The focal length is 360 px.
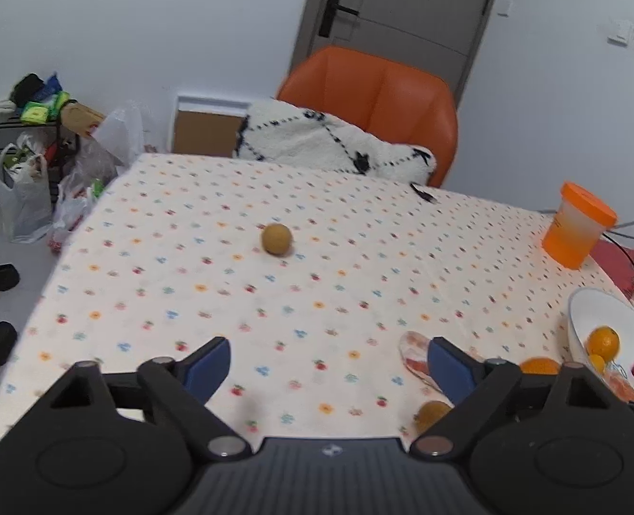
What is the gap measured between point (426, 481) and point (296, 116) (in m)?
0.816

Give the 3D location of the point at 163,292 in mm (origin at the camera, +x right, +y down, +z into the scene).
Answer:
(-111, 25, 239)

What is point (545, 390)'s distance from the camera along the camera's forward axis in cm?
7.5

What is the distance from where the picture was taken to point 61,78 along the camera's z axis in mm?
1203

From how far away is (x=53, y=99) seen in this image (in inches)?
45.82

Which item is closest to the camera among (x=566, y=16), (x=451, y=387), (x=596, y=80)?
(x=451, y=387)

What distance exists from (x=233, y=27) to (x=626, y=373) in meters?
1.675

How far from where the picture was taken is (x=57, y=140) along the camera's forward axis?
121.9cm

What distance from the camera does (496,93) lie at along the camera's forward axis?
53.37 inches

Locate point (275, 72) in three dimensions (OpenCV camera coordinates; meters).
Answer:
(-0.194, -0.833, 1.446)

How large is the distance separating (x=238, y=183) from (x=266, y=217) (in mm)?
76

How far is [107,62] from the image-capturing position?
123.2 centimetres

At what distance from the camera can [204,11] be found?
47.50 inches

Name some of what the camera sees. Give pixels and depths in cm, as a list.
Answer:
- white cushion (335, 140): 79.2 cm
- bowl (583, 306): 29.9 cm
- orange chair (373, 97): 87.3 cm
- small brown round fruit (277, 239): 29.5 cm

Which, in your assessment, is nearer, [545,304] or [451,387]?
[451,387]

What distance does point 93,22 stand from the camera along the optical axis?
1095 mm

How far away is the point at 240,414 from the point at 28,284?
1371 mm

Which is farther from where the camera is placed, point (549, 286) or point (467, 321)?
point (549, 286)
